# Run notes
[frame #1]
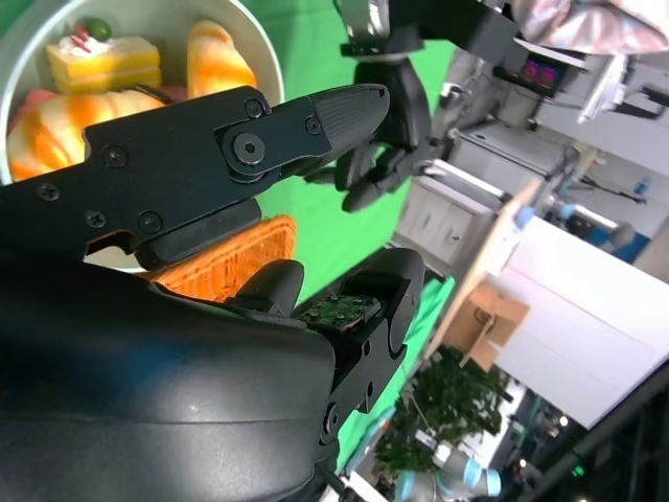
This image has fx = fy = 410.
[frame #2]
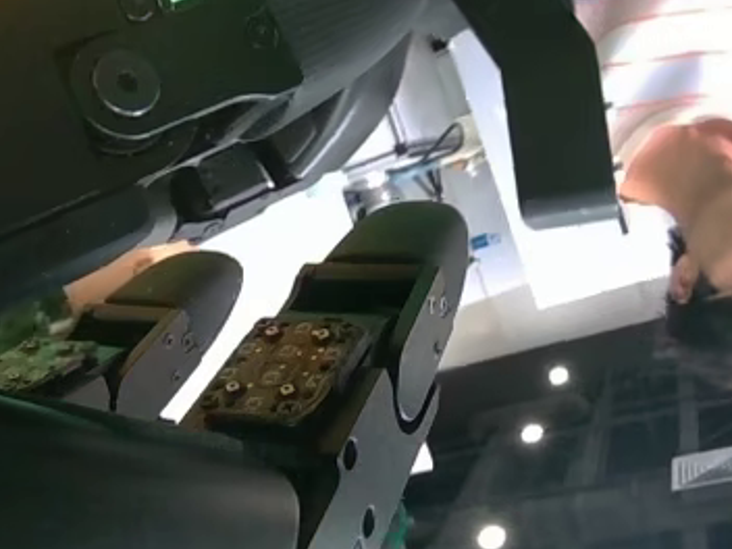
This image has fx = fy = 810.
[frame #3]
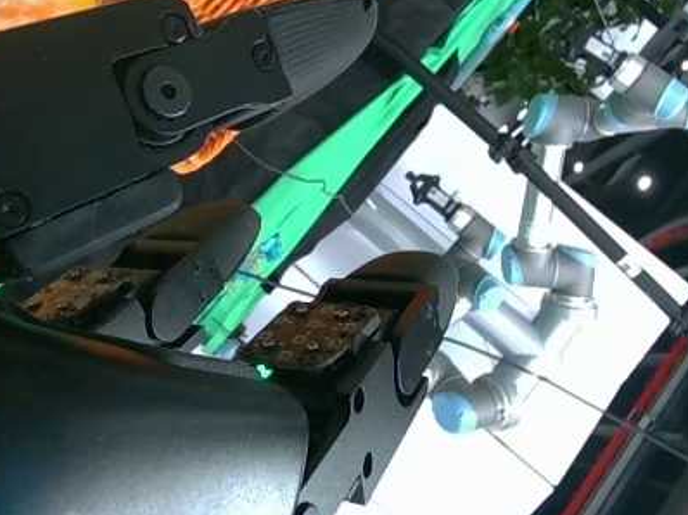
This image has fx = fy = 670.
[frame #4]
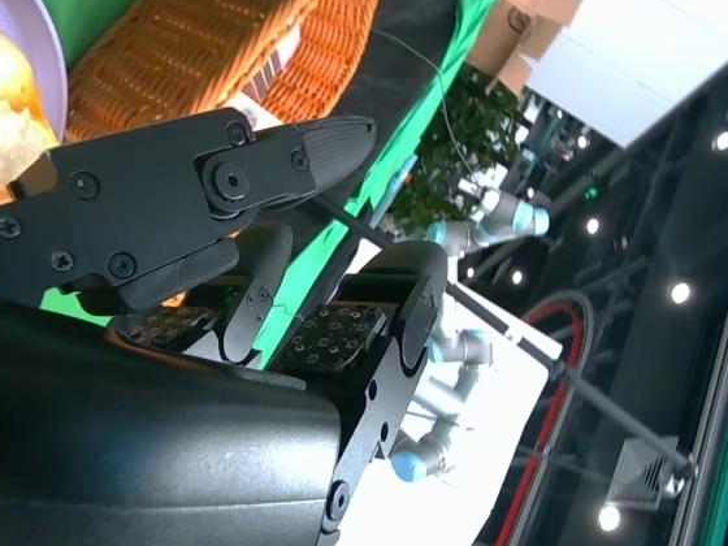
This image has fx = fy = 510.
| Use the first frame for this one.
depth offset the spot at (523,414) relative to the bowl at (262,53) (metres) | 3.6 |
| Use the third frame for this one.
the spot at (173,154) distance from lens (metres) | 0.1 |
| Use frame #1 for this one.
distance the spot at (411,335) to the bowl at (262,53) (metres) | 0.9 |
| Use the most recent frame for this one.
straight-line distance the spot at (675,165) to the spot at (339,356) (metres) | 3.5 |
